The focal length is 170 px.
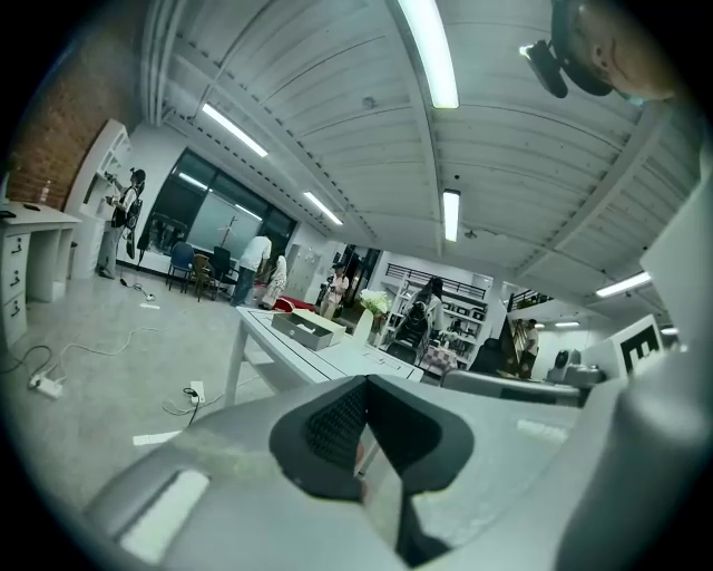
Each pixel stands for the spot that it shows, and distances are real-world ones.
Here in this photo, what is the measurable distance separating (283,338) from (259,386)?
3.633ft

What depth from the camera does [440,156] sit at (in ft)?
4.82

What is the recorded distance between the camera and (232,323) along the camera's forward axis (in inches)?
81.21

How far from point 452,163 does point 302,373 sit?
2303mm

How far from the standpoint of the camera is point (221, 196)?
2.82m

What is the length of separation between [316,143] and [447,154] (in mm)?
1715

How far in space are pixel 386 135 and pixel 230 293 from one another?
4034mm

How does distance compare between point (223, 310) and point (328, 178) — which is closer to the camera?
point (223, 310)

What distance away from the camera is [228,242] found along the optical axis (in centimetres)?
328.9

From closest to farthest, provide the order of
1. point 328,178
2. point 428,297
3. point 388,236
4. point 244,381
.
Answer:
point 244,381
point 428,297
point 328,178
point 388,236

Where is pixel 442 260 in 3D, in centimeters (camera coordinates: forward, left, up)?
(367.0, -196.1, 69.8)

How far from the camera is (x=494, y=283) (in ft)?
9.92

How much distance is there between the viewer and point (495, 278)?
302.3 centimetres

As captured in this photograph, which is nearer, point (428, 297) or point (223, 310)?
point (428, 297)

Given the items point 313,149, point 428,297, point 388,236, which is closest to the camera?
point 428,297

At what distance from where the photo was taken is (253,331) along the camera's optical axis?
0.57 meters

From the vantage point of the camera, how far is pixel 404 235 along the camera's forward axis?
3.80 m

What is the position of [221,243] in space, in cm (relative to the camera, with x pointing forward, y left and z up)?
(313.1, 314.6, 106.2)

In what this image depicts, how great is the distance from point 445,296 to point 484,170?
230.3cm

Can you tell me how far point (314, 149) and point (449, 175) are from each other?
6.289ft

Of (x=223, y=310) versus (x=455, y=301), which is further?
(x=455, y=301)

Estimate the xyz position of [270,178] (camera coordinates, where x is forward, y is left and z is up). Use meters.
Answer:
(3.162, 2.029, 2.540)

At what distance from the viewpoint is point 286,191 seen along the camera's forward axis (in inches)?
140.80
